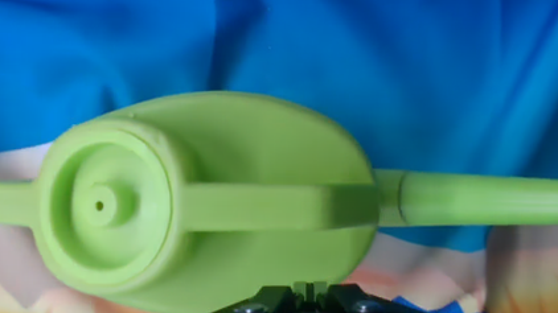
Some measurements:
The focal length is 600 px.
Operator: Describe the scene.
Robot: A light green plastic object, which looks like a watering can, lies on colorful fabric. The fabric is bright blue in the upper part and has pale, pinkish and orange patches lower down. Part of a dark gripper shows at the bottom edge.
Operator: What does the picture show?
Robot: It shows a close view from above of a green plastic item resembling a watering can, resting on a printed cloth.
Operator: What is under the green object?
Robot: A colorful, partly blue fabric is under the green object.
Operator: Need depth of the point at pixel <212, 206> from the camera. Reply in plain English.
Robot: The camera is 260 millimeters from the point at pixel <212, 206>.
